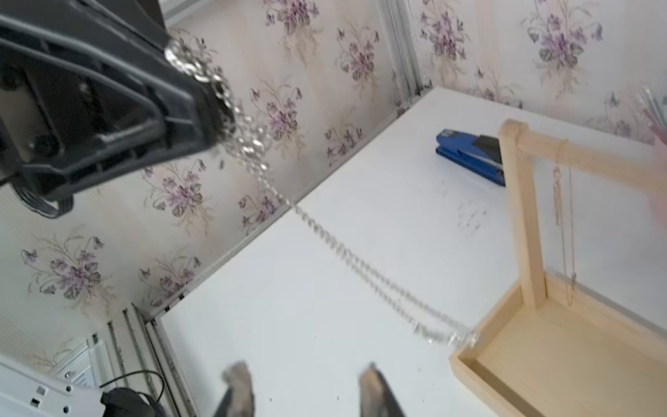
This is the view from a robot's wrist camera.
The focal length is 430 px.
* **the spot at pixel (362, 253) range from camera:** 68.8 cm.
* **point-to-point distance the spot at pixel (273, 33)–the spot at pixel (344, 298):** 44.8 cm.
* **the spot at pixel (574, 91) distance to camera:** 71.5 cm.
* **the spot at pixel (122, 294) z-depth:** 76.0 cm.
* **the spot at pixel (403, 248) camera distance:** 67.1 cm.
